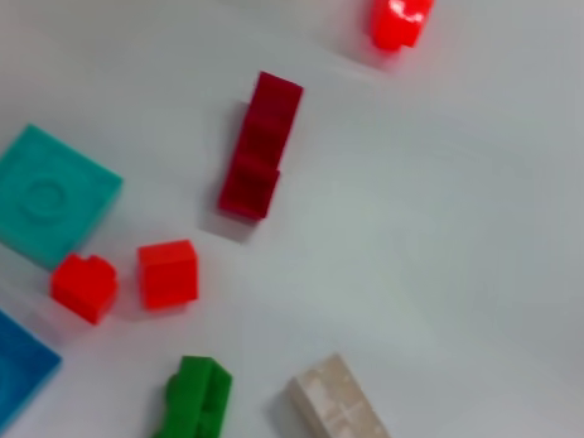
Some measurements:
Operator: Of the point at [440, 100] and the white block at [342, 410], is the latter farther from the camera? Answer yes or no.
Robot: No.
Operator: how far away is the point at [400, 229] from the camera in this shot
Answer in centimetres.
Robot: 25.8 cm from the camera.
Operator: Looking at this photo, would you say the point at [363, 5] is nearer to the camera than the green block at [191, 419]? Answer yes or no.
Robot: No.
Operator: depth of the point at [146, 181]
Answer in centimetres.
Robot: It's roughly 24.0 cm from the lens.
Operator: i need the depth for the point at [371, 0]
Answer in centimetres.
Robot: Estimated at 29.8 cm.
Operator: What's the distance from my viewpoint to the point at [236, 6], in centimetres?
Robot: I'd say 27.9 cm.
